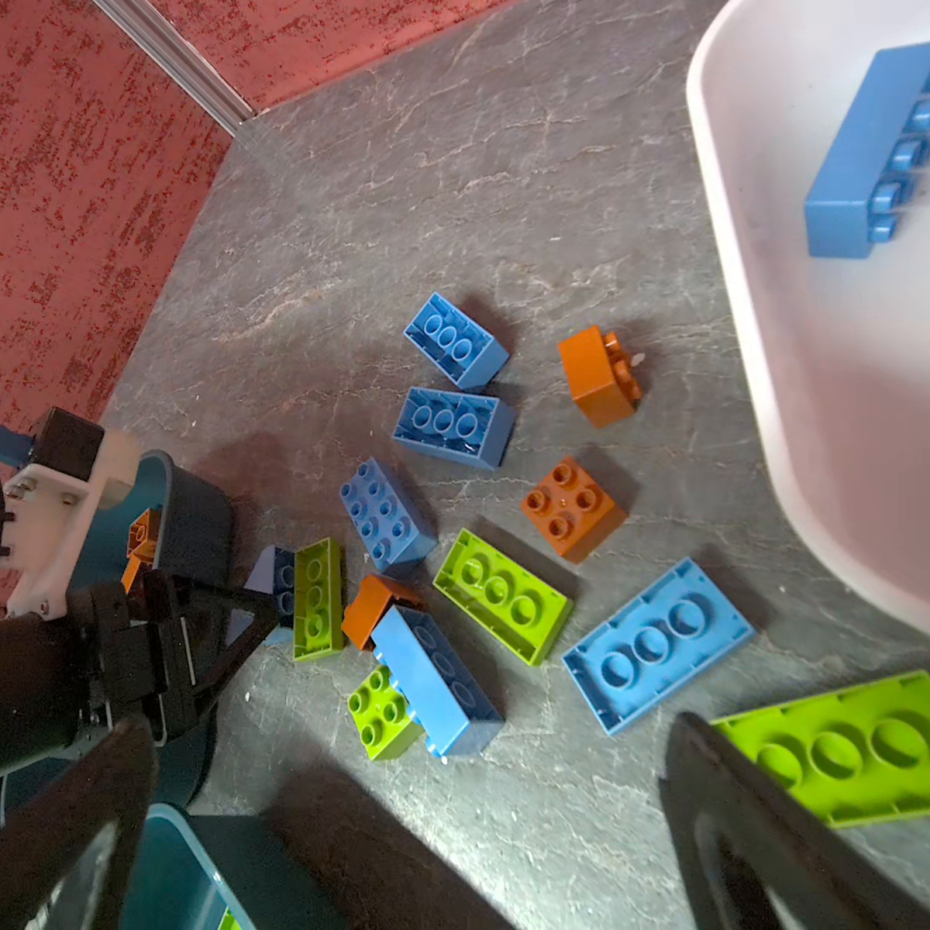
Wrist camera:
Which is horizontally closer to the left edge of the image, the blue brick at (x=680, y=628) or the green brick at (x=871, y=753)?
the blue brick
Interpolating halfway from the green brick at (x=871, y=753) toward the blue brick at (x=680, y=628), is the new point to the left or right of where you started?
left
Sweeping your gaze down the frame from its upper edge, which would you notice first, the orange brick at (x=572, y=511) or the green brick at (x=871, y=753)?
the orange brick
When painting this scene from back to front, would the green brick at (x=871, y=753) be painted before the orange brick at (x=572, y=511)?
no
